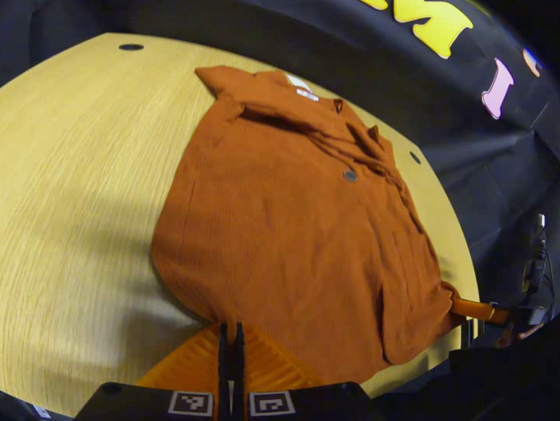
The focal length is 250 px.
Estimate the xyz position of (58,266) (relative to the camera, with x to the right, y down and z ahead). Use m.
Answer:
(-0.167, 0.046, 0.127)

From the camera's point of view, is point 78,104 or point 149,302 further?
point 78,104

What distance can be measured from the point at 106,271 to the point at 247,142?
0.239 metres

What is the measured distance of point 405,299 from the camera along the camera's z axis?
29.5 cm

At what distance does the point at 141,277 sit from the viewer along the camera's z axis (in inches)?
6.36

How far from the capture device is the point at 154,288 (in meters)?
0.163

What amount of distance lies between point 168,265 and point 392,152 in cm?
54.0

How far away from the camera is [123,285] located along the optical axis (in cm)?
15.0

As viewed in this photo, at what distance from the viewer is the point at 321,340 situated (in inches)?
8.24

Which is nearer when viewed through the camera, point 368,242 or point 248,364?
point 248,364

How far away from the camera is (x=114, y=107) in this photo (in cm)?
24.4

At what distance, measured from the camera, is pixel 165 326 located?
0.492 feet

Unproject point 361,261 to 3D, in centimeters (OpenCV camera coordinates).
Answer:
(10.2, 6.9, 28.6)

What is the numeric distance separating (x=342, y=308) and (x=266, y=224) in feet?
0.430

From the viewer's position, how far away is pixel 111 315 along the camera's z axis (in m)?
0.132

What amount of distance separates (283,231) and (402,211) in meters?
0.269

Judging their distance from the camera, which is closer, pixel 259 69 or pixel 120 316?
pixel 120 316

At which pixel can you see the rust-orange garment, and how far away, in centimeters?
[283, 237], 25.4 centimeters
